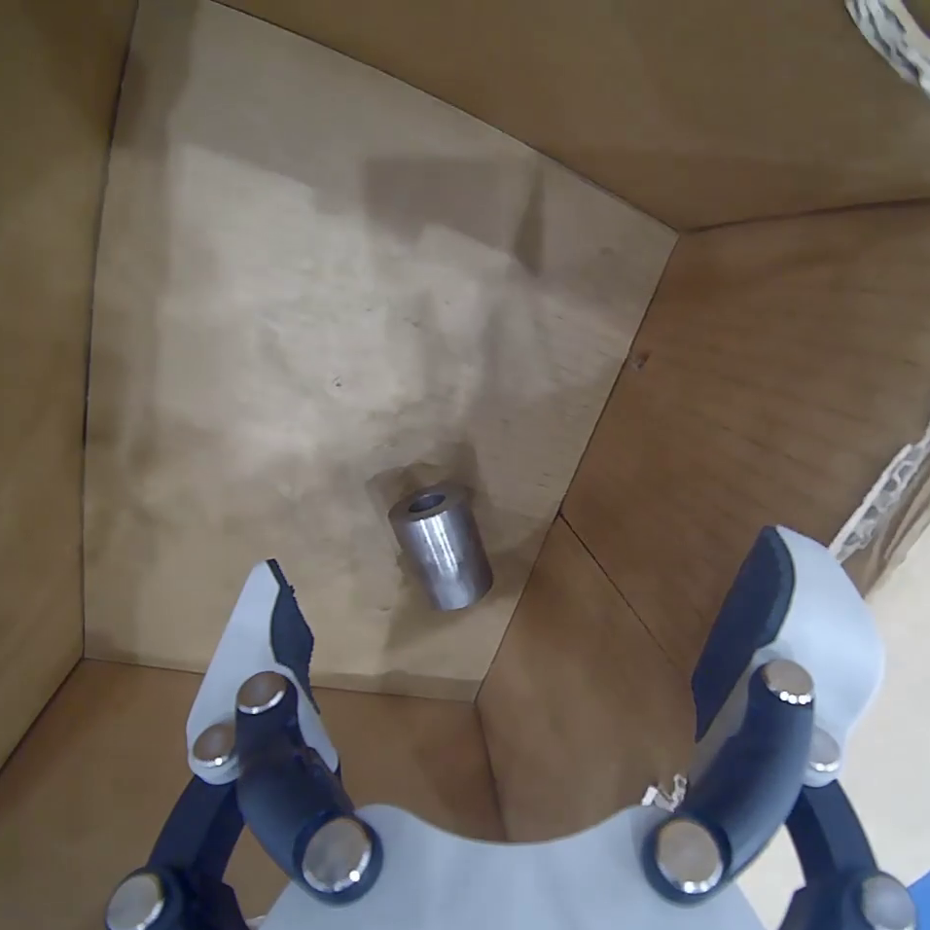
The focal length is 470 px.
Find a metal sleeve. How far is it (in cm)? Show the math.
Pixel: (441, 554)
Edge pixels: (422, 491), (471, 605)
Size in the image = sqrt((471 - 422)^2 + (605 - 491)^2) = 124 px
Real size: about 5.9 cm
Distance from the camera = focal length * real size / size in the image = 470 * 5.9 / 124 = 22.4 cm
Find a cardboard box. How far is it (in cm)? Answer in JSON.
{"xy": [800, 342], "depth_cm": 14.4}
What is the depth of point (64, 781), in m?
0.18
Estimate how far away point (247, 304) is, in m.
0.18
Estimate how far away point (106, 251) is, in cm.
16.0
